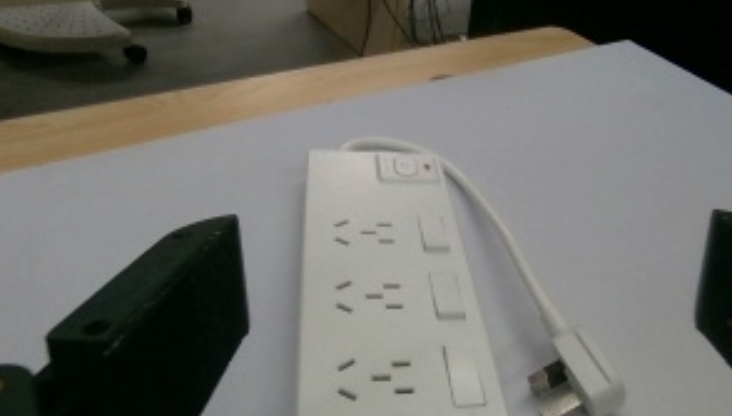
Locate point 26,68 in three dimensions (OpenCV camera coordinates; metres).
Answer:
(-0.996, -0.411, 1.682)

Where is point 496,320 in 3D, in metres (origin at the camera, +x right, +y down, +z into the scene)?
(0.070, 0.060, 0.283)

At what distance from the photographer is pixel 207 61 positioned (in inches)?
71.32

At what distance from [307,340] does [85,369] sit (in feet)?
0.581

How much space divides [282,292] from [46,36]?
66.42 inches

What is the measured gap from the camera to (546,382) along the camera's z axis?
24.0 centimetres

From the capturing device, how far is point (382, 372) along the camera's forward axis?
227 millimetres

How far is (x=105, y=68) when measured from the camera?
1719mm

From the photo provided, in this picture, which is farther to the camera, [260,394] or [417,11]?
[417,11]

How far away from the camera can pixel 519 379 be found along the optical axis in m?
0.256

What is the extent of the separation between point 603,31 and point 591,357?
115.4 cm

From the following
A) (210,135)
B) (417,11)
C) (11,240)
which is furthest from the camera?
(417,11)

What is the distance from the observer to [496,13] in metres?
1.572

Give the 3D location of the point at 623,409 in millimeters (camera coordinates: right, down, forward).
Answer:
(123, 96, 246)

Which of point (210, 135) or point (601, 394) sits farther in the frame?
point (210, 135)

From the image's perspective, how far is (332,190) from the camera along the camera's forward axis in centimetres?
31.6

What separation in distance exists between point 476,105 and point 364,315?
265 millimetres

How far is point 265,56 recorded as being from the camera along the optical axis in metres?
1.867

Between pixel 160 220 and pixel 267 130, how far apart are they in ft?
0.365

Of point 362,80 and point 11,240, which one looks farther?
point 362,80

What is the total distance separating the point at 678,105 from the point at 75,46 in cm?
168.2

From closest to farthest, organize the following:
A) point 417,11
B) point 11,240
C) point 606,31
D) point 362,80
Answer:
1. point 11,240
2. point 362,80
3. point 606,31
4. point 417,11

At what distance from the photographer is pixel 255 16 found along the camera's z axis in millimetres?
2127
